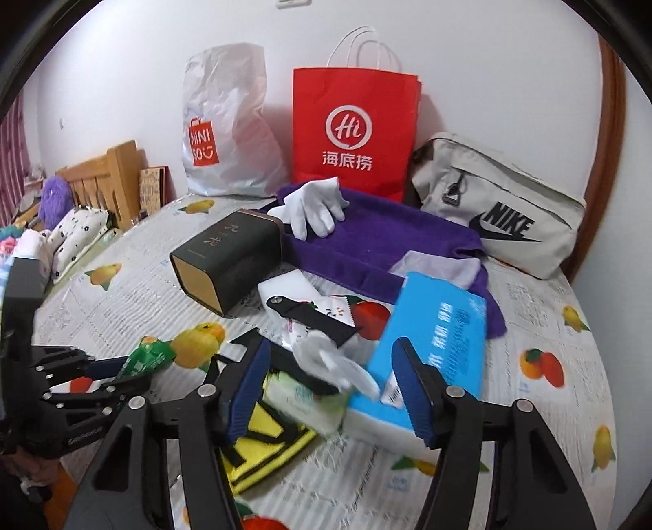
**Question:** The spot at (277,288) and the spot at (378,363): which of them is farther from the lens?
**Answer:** the spot at (277,288)

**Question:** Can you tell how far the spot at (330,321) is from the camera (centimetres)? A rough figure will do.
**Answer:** about 21cm

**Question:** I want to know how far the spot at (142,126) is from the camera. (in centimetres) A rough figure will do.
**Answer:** about 61cm

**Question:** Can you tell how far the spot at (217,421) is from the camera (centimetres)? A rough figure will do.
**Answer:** about 6cm

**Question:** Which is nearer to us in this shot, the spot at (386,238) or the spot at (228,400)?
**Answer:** the spot at (228,400)

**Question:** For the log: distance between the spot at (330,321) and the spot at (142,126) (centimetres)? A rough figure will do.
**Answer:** about 101cm

